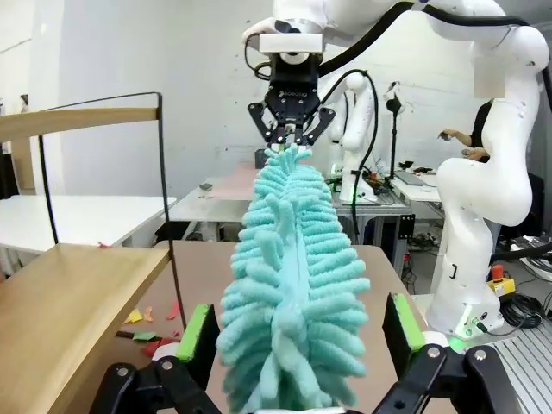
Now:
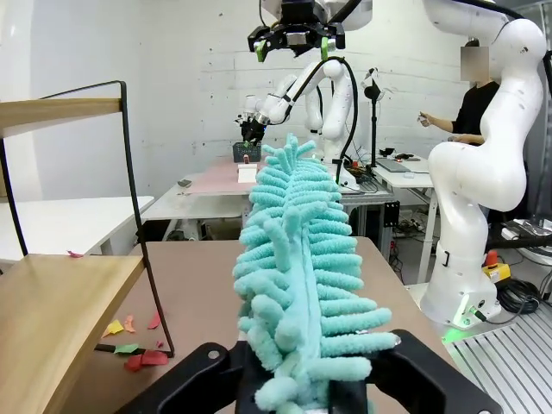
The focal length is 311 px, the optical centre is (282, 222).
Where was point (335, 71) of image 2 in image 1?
[357, 83]
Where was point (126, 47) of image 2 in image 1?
[153, 50]
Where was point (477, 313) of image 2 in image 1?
[479, 324]
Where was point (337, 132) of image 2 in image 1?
[357, 143]
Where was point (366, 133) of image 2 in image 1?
[387, 145]
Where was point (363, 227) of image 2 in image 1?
[379, 238]
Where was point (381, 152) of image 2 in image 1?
[401, 165]
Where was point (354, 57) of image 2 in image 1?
[378, 69]
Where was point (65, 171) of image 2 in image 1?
[89, 168]
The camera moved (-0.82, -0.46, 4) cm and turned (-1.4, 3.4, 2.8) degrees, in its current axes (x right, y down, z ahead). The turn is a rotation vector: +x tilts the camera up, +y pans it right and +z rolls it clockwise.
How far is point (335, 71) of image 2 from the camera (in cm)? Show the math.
In image 1: (357, 83)
Lens distortion: too large to triangulate
Depth ~ 146.0 cm
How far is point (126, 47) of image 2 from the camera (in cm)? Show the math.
In image 1: (153, 50)
Lens distortion: too large to triangulate
Depth ~ 226.8 cm
